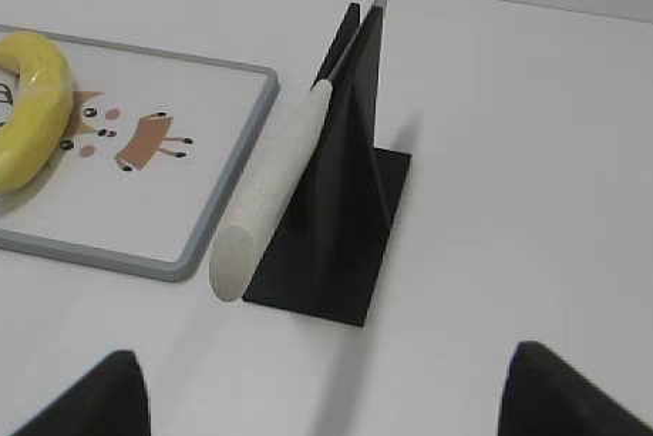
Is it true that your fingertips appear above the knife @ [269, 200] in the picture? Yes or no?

No

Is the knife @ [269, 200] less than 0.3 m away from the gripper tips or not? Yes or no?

Yes

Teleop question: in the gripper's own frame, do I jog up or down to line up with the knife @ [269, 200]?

Down

